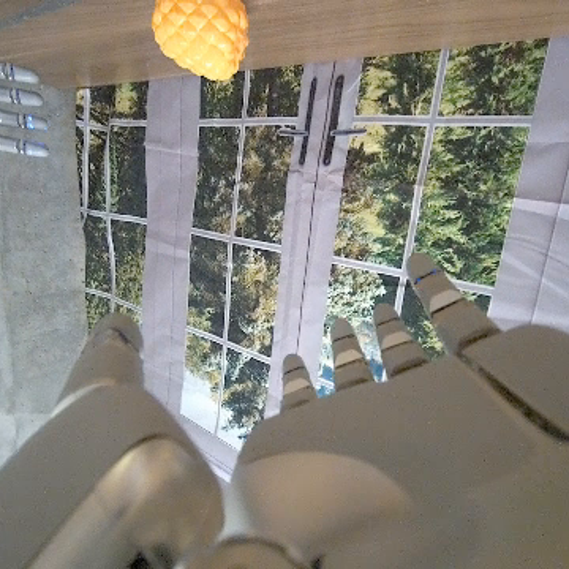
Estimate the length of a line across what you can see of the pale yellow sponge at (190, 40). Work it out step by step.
Actual size ≈ 9.7 cm
Opposite edges: (157, 40), (247, 40)
Size in pixels = 247 - 157 = 90 px
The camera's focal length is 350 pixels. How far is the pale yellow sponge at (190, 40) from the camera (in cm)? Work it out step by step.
Distance from the camera = focal length · actual size / size in pixels = 350 · 9.7 / 90 = 37.7 cm
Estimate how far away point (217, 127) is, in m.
0.68
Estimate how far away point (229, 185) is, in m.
0.67
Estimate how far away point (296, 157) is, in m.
0.59
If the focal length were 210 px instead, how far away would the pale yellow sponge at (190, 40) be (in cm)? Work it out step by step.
Distance from the camera = focal length · actual size / size in pixels = 210 · 9.7 / 90 = 22.6 cm
